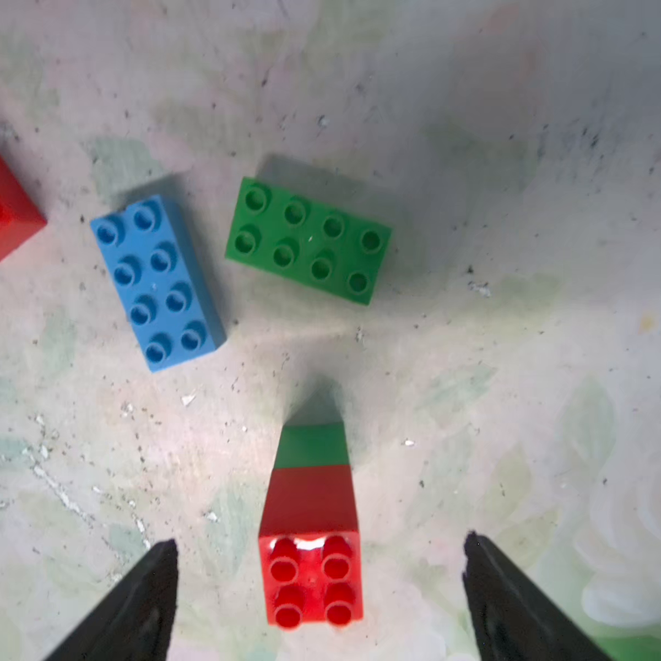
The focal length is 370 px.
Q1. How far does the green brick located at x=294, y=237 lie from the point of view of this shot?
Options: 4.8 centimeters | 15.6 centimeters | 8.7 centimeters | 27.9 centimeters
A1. 15.6 centimeters

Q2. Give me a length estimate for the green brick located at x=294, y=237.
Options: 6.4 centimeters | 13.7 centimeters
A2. 6.4 centimeters

